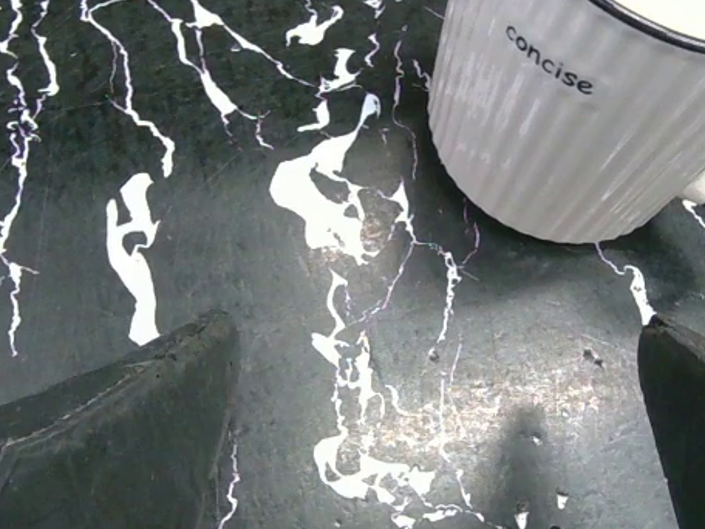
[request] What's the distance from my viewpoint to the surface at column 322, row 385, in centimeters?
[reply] 18.2 centimeters
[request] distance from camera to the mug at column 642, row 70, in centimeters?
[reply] 12.0 centimeters
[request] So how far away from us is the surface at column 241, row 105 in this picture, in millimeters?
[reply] 213 millimeters
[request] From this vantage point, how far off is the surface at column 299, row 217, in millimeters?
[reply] 200 millimeters
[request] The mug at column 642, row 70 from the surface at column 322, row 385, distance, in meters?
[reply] 0.112 meters
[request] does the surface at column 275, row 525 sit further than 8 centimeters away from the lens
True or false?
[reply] true
